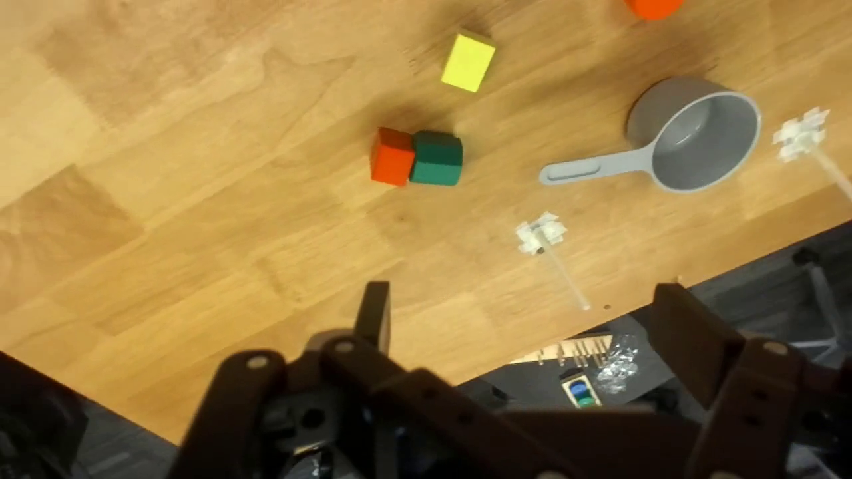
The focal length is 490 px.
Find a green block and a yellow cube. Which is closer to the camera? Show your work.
Green block: pixel (436, 170), depth ~ 38.4 cm
Yellow cube: pixel (471, 54), depth ~ 34.1 cm
Depths: 34.1 < 38.4
Closer: yellow cube
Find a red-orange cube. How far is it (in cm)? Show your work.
Location: (391, 160)
Edge pixels: (386, 182), (399, 132)
Apparent size = sqrt((399 - 386)**2 + (182 - 132)**2) = 52 px
Physical size ~ 4.2 cm
Distance = focal length * physical size / apparent size = 490 * 4.2 / 52 = 39.6 cm
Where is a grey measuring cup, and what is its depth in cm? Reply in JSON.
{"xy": [693, 122], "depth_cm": 42.5}
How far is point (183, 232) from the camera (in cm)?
43.2
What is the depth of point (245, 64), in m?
0.35
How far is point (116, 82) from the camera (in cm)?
34.9
